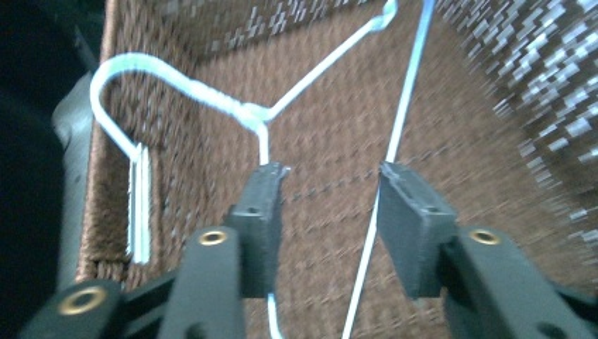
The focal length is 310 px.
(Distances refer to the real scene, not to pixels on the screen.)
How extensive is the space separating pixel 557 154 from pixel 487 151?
41mm

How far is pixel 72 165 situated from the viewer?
1164mm

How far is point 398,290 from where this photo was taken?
0.210m

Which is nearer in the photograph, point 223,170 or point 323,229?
point 323,229

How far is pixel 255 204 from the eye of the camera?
7.9cm

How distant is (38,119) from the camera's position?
3.727ft

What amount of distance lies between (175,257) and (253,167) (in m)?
0.101

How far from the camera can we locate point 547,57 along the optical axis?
0.183m

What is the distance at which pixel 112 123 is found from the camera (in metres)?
0.186

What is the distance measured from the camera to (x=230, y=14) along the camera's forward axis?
0.302 metres

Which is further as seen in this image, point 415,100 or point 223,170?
point 223,170

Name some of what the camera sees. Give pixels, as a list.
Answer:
- hanger (264, 117)

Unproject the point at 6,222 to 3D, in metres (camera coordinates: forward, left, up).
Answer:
(0.900, 0.867, -0.156)

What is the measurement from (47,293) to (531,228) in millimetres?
1246

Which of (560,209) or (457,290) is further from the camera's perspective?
(560,209)

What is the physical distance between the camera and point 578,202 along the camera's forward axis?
0.645 ft

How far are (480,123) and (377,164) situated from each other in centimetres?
8.5

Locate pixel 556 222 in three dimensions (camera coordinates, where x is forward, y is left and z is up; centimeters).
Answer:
(20.1, -17.0, -3.5)
